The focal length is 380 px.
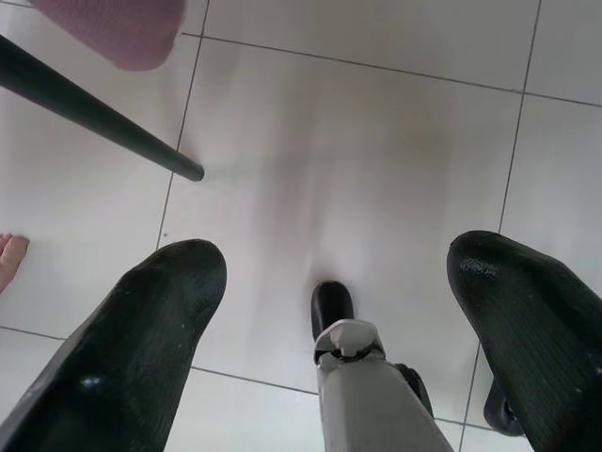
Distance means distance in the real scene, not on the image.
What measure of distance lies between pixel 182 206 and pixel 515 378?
680 mm

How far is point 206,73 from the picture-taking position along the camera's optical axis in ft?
2.313

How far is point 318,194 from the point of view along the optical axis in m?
0.684

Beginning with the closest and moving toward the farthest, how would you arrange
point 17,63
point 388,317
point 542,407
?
1. point 542,407
2. point 17,63
3. point 388,317

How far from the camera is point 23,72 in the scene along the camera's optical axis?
0.907ft

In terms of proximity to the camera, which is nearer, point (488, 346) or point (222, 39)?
point (488, 346)

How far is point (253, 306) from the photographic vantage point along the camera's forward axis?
0.680 metres

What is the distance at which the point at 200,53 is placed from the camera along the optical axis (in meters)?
0.707

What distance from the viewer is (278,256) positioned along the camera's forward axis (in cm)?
68.3

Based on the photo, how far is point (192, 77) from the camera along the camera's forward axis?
0.706 metres

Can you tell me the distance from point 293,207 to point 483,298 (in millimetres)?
604

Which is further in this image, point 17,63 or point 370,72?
point 370,72

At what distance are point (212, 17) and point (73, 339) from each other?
2.548ft

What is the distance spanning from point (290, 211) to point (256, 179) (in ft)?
0.278

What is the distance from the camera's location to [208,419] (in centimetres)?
67.3

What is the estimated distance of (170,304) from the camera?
0.072m

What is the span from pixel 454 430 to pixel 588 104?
609 mm

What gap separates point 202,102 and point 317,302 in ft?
1.374

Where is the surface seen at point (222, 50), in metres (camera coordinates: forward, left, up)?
(0.707, 0.155, 0.322)

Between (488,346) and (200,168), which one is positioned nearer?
(488,346)

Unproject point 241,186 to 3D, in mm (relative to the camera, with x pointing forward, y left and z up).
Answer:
(693, 117, 67)

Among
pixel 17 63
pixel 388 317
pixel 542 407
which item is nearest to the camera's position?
pixel 542 407

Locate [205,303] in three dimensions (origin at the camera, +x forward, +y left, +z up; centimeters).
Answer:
(9.1, 2.4, -1.9)
